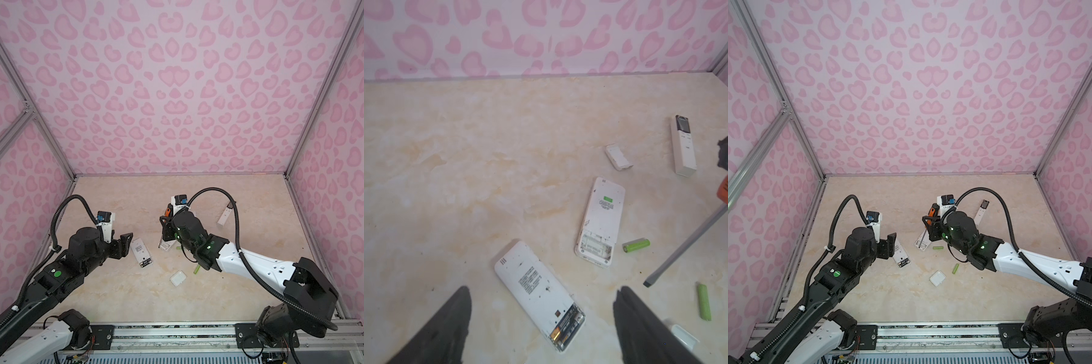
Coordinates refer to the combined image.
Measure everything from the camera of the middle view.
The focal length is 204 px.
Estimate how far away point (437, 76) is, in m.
0.500
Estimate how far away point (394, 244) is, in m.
0.282
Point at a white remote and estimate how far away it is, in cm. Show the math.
Position in the image: (536, 290)
Edges: (524, 310), (558, 281)
Apparent span = √((558 - 524)² + (310 - 281)²) = 45 px
Real span ≈ 5.4 cm
Depth = focal length · real span / apparent span = 204 · 5.4 / 45 = 24.5 cm
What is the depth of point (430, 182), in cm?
33.7
